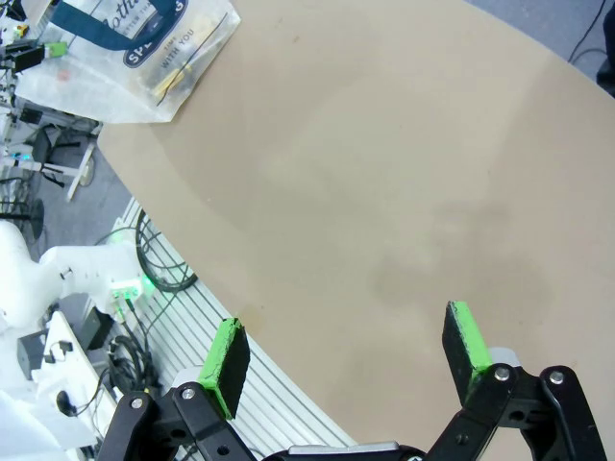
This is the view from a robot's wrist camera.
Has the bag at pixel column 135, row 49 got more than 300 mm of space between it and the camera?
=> yes
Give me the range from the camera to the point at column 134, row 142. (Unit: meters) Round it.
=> around 0.65 m
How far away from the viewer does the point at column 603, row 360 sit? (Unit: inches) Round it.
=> around 12 in
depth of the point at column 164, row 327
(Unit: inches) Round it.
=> around 28 in
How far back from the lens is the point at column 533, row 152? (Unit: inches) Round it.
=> around 15 in
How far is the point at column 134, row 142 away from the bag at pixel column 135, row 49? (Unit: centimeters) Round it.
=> around 23 cm
